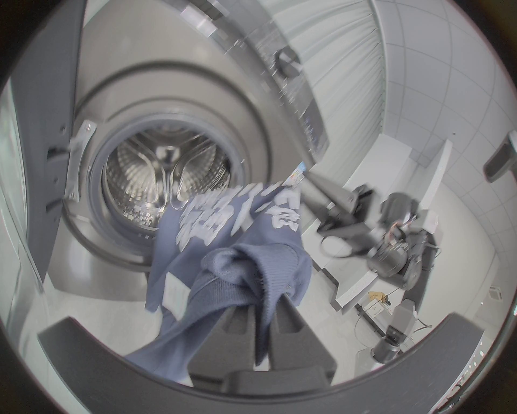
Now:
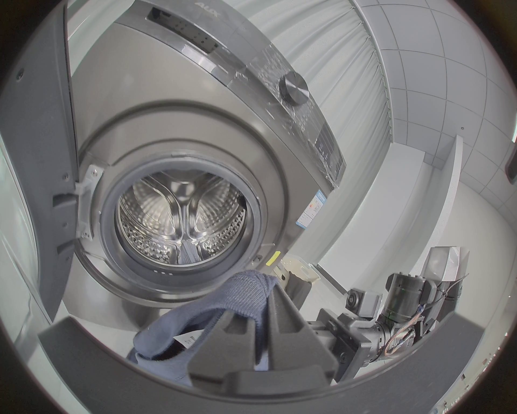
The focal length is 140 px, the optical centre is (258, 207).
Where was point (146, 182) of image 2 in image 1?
[131, 147]
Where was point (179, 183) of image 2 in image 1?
[165, 149]
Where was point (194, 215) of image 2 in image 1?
[178, 183]
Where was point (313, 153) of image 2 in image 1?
[299, 125]
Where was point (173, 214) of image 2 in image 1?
[157, 181]
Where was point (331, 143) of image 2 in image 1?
[318, 118]
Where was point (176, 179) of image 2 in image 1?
[162, 143]
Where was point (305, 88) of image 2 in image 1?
[299, 63]
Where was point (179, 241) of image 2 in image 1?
[162, 209]
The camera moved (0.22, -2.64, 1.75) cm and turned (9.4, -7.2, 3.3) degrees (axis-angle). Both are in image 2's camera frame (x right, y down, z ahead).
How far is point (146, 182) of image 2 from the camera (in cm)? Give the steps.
Same point in image 1: (131, 147)
Lens distortion: too large to triangulate
Depth ≈ 39.4 cm
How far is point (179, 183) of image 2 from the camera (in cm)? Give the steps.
Same point in image 1: (165, 149)
Lens distortion: too large to triangulate
Depth ≈ 44.6 cm
